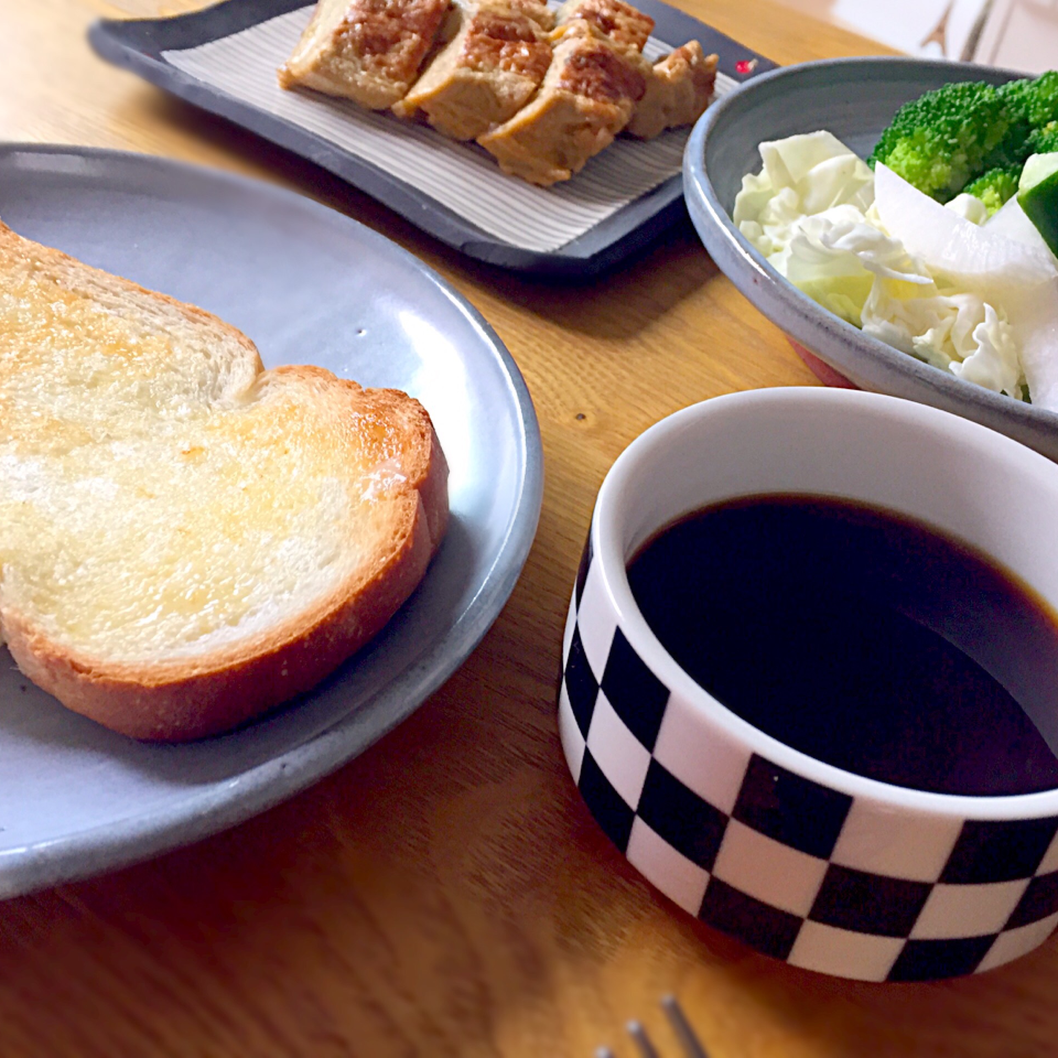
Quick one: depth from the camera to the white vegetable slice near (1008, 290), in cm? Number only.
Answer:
36.9
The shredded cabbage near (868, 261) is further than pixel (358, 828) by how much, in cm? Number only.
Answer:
9.7
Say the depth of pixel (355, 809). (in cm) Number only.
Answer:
28.1
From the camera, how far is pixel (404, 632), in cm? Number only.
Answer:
29.3
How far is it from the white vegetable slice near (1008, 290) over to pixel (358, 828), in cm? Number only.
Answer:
20.8
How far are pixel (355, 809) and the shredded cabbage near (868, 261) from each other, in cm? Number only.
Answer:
19.2
